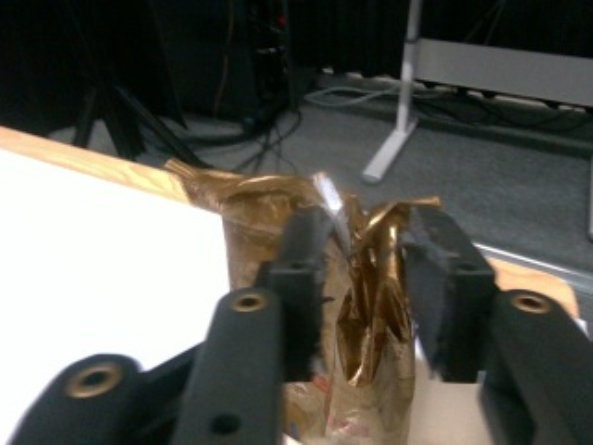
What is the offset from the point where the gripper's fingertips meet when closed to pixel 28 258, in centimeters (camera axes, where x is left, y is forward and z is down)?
(24.6, 25.0, 2.5)

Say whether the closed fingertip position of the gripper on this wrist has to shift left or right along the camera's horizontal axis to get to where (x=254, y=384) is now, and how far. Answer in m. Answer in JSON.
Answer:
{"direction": "left", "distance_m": 0.022}

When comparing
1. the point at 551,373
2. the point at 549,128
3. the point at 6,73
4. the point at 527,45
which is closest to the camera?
the point at 551,373

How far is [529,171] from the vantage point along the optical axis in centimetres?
145.9

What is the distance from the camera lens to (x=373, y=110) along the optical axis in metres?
1.879

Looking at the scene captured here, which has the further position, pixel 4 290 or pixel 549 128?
pixel 549 128

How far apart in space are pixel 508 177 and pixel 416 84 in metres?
0.726

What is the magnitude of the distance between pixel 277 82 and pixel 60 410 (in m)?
1.810

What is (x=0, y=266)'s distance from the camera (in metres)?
0.358

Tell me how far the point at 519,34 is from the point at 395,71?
24.24 inches

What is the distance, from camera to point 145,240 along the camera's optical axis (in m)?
0.370

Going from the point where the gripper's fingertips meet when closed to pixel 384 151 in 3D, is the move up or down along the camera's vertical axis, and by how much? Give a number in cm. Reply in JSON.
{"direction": "up", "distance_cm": 28.4}

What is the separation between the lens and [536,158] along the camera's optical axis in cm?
152.1

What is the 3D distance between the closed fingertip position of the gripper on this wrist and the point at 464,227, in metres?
1.273

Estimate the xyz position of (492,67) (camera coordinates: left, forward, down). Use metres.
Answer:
(-0.687, 1.362, -0.544)

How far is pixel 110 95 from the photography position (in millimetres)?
1489

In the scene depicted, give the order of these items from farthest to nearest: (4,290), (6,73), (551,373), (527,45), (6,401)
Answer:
1. (527,45)
2. (6,73)
3. (4,290)
4. (6,401)
5. (551,373)

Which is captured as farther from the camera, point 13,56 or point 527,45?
point 527,45

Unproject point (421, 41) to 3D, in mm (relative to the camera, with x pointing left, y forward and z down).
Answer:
(-450, 1413, -649)

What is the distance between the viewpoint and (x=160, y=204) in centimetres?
40.6

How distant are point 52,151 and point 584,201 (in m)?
1.523

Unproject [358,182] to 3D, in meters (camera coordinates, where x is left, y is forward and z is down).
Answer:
(-0.230, 1.472, -0.146)

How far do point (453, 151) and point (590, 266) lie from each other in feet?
2.205

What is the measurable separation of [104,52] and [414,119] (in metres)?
1.235

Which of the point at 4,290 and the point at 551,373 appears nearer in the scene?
the point at 551,373

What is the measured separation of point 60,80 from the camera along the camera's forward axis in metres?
1.447

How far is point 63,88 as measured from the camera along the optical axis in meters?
1.468
